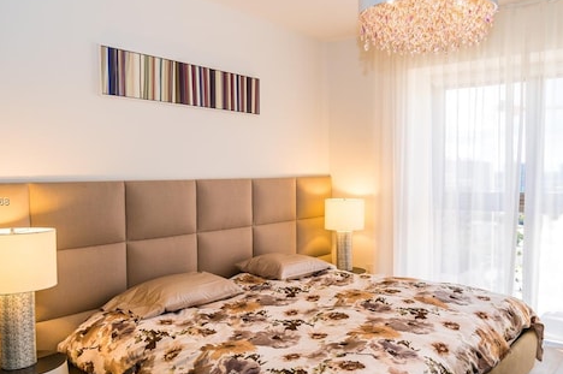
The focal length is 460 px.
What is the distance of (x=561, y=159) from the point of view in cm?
328

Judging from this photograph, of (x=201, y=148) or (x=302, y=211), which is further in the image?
(x=302, y=211)

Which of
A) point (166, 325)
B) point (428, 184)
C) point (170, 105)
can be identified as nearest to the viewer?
point (166, 325)

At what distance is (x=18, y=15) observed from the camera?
258 centimetres

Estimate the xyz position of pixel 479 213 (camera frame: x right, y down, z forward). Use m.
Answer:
(1.63, 0.22, 3.66)

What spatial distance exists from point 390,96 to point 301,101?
0.82 m

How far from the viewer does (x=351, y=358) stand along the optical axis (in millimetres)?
1860

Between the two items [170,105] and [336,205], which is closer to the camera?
[170,105]

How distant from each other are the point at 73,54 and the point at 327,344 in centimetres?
217

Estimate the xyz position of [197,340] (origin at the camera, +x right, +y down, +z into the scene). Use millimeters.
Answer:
(-390, 726, 2175)

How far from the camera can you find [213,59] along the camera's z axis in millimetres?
3564

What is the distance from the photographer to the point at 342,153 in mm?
4507

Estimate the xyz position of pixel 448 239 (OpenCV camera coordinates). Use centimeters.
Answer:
(144, 46, 384)

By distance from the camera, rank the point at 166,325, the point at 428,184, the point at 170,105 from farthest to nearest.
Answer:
the point at 428,184, the point at 170,105, the point at 166,325

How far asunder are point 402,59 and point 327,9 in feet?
2.77

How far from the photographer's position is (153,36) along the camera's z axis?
3.18 meters

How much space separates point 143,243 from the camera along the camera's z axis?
3.00m

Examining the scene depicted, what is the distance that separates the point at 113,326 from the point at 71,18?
176 centimetres

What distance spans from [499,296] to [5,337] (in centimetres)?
272

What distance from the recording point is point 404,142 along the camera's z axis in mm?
4065

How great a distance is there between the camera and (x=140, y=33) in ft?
10.2

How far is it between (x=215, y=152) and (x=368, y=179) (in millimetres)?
1550
